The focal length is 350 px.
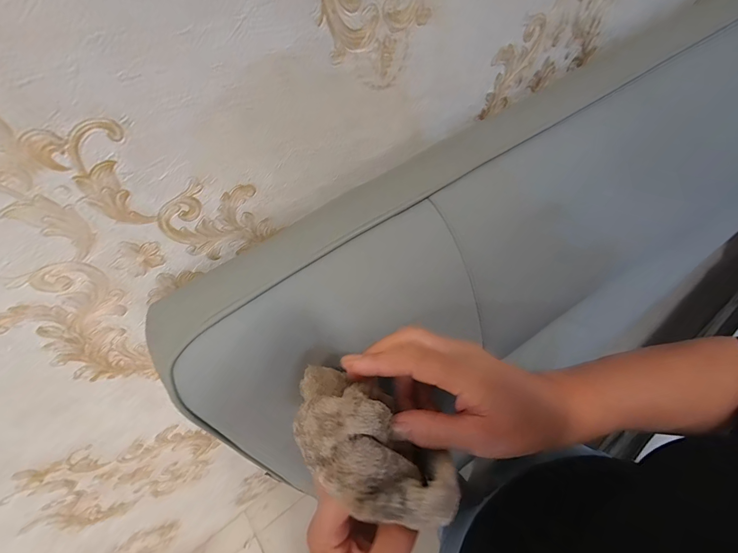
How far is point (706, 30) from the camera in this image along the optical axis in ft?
1.89

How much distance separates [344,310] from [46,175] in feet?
0.70

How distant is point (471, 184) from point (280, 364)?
0.23m

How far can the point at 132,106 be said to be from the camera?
0.724 feet

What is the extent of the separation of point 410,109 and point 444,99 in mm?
49

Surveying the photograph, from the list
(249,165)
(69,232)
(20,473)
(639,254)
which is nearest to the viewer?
(69,232)

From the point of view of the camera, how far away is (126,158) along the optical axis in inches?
9.42

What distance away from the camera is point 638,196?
3.524 ft

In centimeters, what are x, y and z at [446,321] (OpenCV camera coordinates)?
(6.8, 3.9, 30.5)

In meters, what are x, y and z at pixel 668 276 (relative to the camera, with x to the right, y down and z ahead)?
(1.076, -0.001, 1.244)

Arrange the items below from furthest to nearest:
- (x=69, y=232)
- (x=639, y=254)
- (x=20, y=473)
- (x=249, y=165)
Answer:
(x=639, y=254) > (x=20, y=473) > (x=249, y=165) > (x=69, y=232)

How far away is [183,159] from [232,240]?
9.9 centimetres

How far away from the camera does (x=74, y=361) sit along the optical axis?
331 mm

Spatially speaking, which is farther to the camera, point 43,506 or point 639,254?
point 639,254

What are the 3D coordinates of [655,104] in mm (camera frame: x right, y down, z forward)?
(621, -373, 751)

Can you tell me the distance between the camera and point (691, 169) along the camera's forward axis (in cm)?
96.5

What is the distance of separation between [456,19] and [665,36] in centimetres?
50.8

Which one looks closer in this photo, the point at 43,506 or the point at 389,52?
the point at 389,52

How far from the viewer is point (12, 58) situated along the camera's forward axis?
177 millimetres

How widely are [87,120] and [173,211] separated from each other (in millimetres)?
86

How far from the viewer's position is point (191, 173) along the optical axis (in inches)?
10.80

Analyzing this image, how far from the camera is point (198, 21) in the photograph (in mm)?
212

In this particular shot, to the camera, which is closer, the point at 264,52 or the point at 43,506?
the point at 264,52
